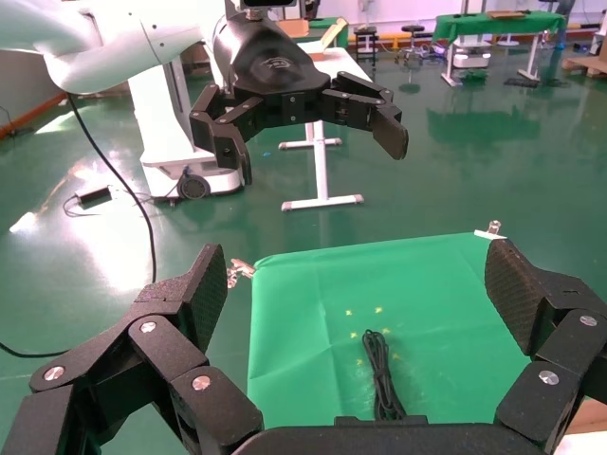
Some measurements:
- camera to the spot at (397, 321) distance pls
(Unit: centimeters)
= 76.7
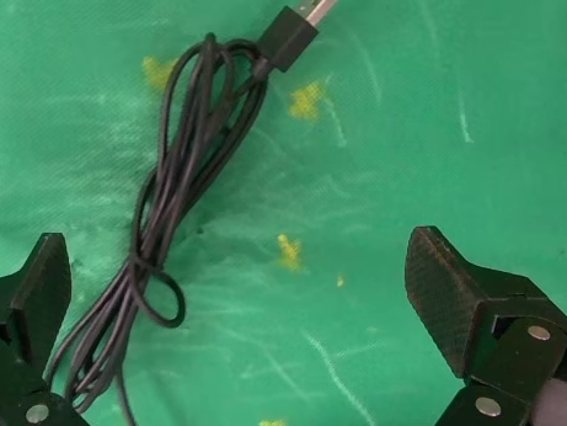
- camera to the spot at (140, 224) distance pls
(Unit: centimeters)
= 18.9
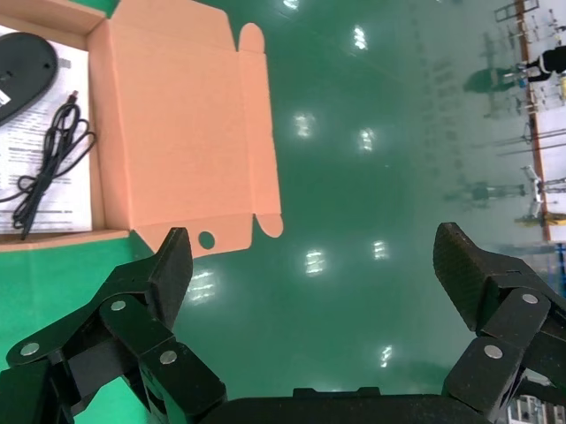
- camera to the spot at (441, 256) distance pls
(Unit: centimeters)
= 14.3
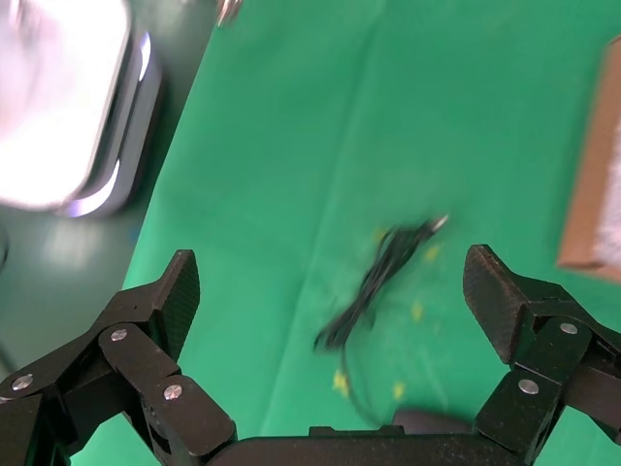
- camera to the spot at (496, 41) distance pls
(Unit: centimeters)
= 43.0
